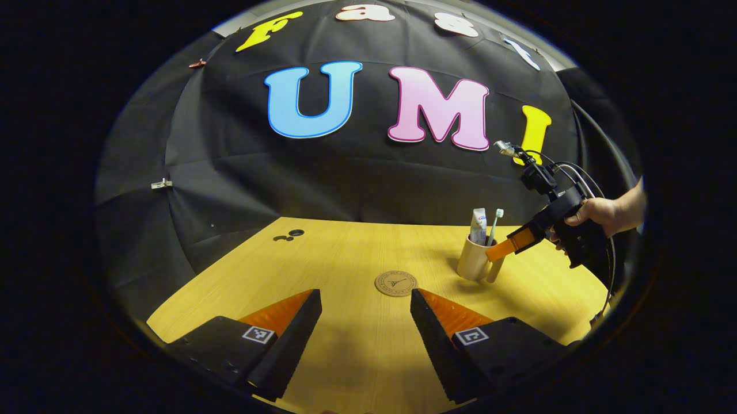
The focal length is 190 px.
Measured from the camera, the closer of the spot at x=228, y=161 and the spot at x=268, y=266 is the spot at x=268, y=266.
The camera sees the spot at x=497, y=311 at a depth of 23 centimetres.
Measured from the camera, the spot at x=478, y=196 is 58 centimetres away.
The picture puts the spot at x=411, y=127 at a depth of 49 centimetres.
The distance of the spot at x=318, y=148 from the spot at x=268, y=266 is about 41 centimetres.
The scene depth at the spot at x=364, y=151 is 53 centimetres.
